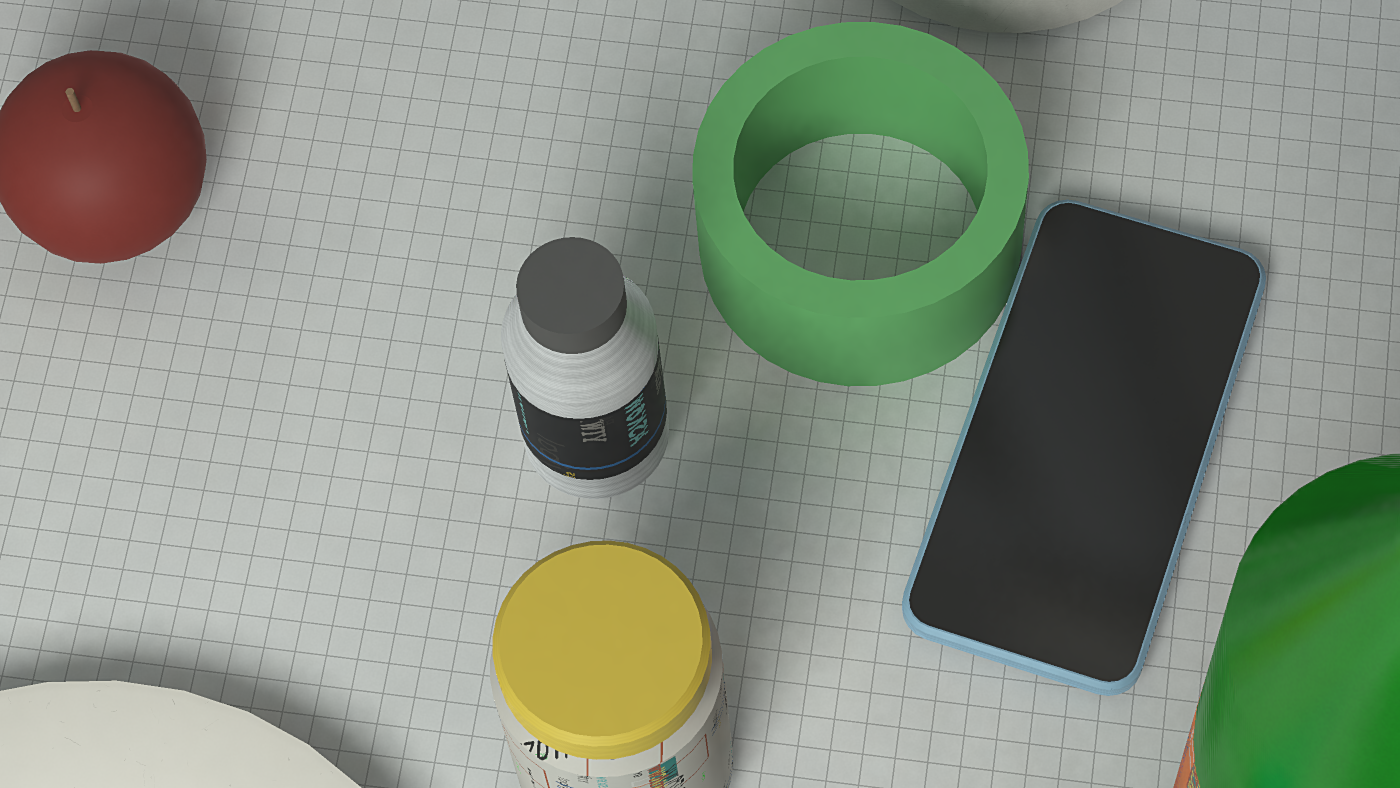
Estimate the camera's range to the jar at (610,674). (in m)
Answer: 0.847 meters.
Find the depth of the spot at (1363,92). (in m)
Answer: 1.031 meters.
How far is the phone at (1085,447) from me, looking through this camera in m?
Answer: 0.975 meters.
